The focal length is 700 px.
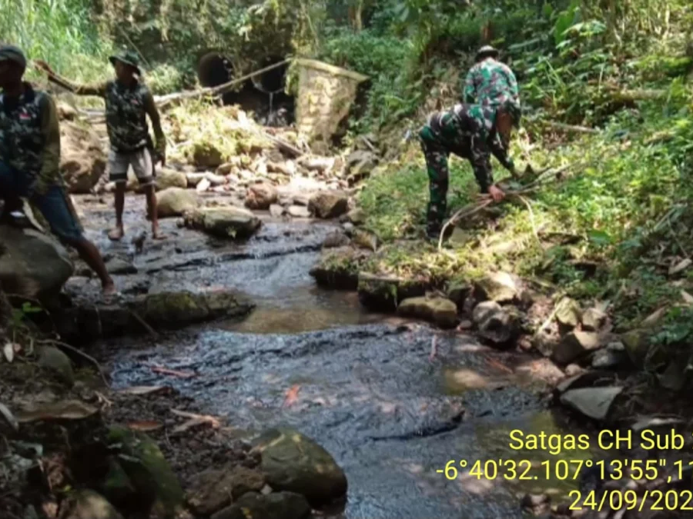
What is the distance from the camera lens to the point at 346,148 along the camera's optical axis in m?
12.9

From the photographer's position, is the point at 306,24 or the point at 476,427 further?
the point at 306,24

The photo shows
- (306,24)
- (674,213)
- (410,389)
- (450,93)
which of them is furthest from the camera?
(306,24)

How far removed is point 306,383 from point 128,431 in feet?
5.03

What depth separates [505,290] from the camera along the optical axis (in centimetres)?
563

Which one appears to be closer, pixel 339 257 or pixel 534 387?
pixel 534 387

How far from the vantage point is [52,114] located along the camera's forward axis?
189 inches

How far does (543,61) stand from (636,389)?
637 centimetres

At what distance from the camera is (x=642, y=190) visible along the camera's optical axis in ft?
19.9

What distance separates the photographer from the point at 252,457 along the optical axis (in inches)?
138

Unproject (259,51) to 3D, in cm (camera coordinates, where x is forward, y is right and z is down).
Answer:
(1582, -197, -472)

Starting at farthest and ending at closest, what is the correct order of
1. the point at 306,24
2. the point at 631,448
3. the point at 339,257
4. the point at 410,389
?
the point at 306,24
the point at 339,257
the point at 410,389
the point at 631,448

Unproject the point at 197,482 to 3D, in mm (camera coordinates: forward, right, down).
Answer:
(3265, -698, 1045)

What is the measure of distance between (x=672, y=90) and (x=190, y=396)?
5.86 metres

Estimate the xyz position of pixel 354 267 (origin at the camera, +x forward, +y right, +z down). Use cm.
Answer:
(650, 8, 7)

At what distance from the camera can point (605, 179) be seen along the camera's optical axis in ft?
21.8

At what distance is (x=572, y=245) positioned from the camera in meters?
6.01

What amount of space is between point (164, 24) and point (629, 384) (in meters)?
13.9

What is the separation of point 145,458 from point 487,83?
195 inches

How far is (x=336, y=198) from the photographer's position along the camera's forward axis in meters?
9.01

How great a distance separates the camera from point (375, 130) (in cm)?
1233

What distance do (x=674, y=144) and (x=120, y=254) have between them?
536 centimetres

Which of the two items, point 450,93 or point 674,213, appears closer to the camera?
point 674,213
